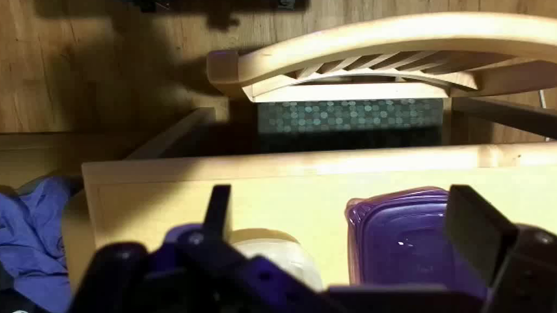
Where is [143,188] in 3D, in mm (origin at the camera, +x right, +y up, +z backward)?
(-180, -42, -522)

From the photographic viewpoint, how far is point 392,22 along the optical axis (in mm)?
379

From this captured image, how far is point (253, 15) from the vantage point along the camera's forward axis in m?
1.15

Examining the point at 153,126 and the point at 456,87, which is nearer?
the point at 456,87

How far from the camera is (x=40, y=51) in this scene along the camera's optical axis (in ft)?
3.71

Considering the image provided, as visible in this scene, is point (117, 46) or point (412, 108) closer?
point (412, 108)

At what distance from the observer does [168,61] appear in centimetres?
115.4

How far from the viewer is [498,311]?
0.08 m

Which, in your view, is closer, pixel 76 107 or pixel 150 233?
pixel 150 233

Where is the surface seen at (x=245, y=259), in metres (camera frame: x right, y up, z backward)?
(-0.008, -0.025, -0.098)

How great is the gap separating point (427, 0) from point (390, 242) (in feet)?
3.07

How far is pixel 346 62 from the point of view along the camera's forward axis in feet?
1.87

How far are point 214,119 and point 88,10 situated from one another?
0.47 meters

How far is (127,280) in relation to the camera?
0.311 ft

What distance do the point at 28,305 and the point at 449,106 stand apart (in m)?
1.13

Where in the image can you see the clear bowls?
(287, 258)

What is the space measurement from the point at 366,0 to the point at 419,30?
874 mm

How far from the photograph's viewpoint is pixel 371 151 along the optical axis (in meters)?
0.53

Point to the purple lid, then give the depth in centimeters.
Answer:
(406, 246), 52.4 centimeters

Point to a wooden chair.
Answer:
(402, 28)
